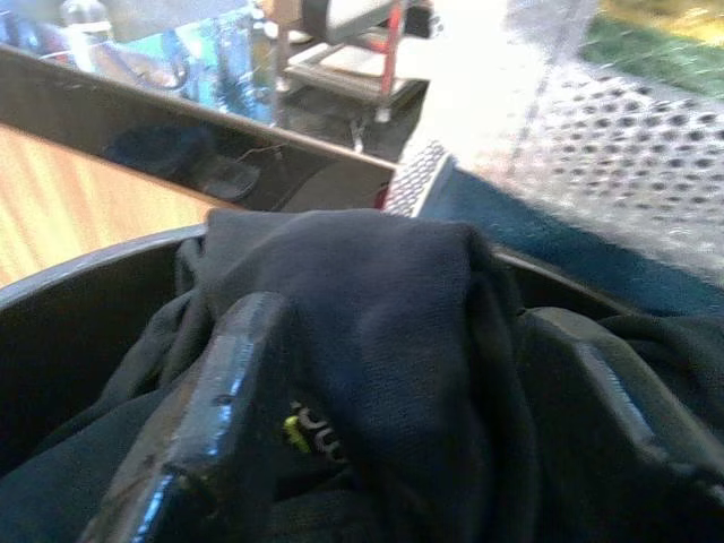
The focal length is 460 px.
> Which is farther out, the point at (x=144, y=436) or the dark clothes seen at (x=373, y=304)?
dark clothes seen at (x=373, y=304)
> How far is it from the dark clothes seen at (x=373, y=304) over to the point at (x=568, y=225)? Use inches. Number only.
5.7
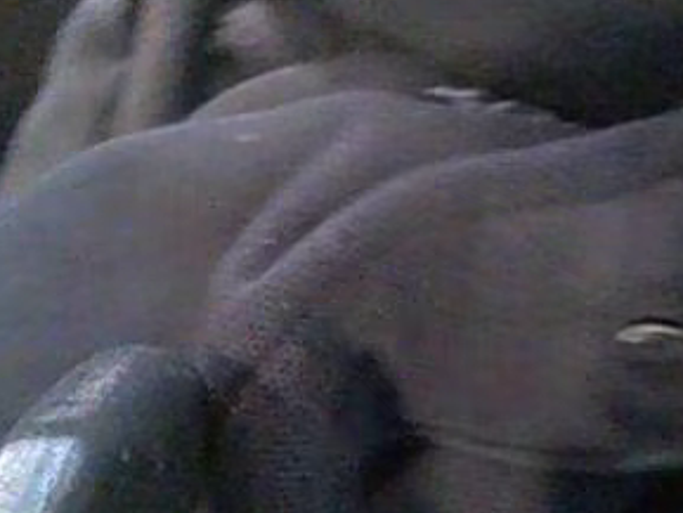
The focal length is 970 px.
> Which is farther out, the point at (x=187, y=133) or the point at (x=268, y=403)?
point at (x=187, y=133)
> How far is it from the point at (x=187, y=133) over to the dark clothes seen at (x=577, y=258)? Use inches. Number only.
2.2
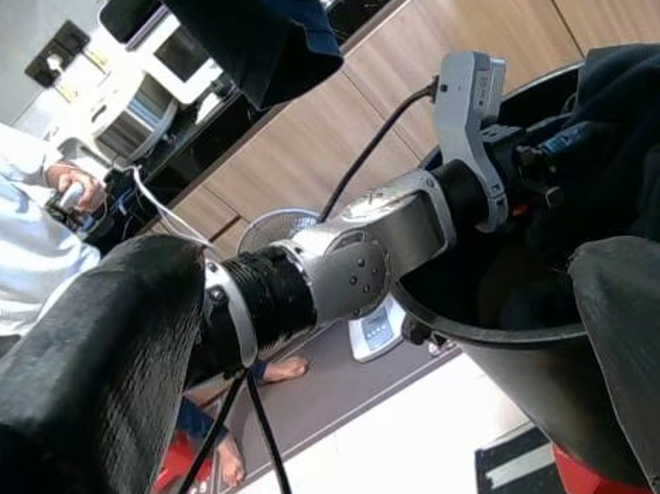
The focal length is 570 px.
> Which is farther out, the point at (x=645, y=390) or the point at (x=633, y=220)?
point at (x=633, y=220)
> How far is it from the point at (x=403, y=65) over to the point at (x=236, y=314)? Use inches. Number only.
46.1
